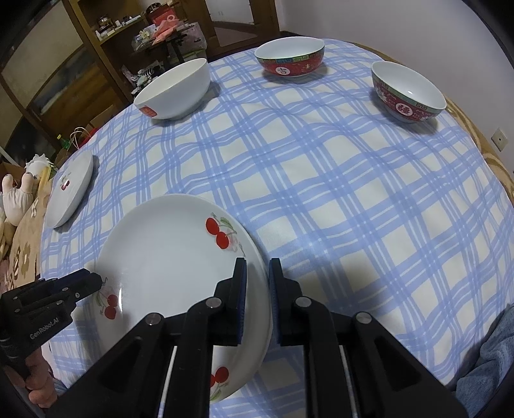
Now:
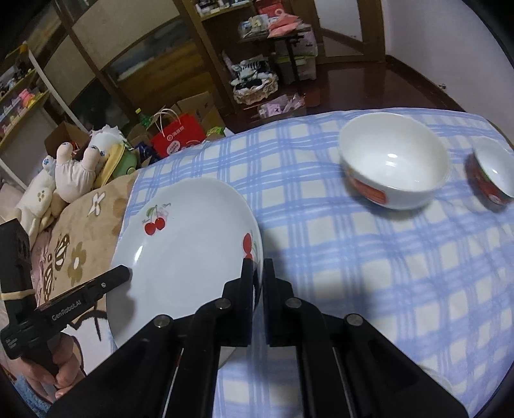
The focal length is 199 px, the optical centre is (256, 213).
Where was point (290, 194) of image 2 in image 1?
[121, 139]
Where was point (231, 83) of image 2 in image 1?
[132, 92]
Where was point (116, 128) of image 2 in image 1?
[43, 155]
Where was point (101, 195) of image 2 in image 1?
[36, 202]
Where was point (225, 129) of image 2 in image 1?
hidden
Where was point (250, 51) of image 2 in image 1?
[148, 60]
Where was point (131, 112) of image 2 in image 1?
[54, 140]
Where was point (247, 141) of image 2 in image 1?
[110, 123]
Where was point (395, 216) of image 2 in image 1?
[178, 121]
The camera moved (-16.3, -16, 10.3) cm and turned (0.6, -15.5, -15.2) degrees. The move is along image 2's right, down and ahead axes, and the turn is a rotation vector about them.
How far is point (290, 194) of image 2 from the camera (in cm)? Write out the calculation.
Same point in image 1: (121, 139)
Lens distortion: too large to triangulate
Estimated depth ≈ 23.8 cm
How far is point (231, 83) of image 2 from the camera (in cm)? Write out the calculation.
Same point in image 1: (132, 92)
Lens distortion: too large to triangulate
Estimated depth ≈ 101.0 cm
